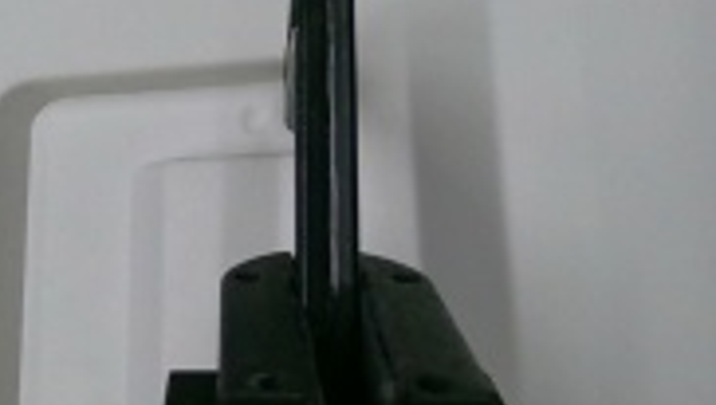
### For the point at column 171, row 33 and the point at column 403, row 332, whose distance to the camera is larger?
Looks like the point at column 171, row 33.

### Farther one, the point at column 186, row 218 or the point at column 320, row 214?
The point at column 186, row 218 is the more distant one.

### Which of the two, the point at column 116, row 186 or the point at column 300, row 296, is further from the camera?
Farther: the point at column 116, row 186

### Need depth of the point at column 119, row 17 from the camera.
I'd say 14.1 cm.

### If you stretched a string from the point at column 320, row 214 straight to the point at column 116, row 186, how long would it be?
Straight line: 5.8 cm.

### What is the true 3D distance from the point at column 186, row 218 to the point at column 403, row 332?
About 6.0 cm, straight-line.

